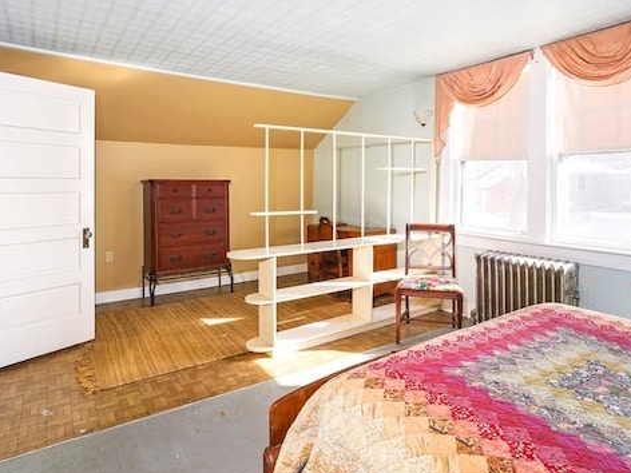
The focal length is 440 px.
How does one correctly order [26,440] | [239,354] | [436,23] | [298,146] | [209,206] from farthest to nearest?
[298,146], [209,206], [239,354], [436,23], [26,440]

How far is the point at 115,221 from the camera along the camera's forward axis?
5.06 metres

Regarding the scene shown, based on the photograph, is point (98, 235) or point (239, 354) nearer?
point (239, 354)

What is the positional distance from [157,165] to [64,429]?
344cm

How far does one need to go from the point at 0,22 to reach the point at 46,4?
22.3 inches

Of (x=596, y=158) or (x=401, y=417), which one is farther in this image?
(x=596, y=158)

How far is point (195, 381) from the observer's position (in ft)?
9.75

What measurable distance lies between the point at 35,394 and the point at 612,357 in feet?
10.3

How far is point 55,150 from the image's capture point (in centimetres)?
342

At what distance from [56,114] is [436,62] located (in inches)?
123

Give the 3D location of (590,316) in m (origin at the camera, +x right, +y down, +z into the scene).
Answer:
(1.25, 0.36, 1.93)

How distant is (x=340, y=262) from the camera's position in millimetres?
4904

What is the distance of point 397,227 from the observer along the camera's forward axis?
4.86 m

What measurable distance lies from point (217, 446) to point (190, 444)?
14 cm

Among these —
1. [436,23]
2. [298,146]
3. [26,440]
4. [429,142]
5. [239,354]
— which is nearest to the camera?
[26,440]

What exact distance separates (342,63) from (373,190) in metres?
1.72

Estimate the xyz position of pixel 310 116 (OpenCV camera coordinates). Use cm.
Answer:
(-5, -154, 558)

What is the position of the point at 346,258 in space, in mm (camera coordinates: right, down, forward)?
(367, 247, 4984)

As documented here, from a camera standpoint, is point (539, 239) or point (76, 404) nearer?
point (76, 404)

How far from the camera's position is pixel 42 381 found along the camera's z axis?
9.96 feet

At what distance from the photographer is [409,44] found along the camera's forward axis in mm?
3333

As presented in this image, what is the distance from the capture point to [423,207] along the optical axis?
450cm

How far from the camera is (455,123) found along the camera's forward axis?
4153mm
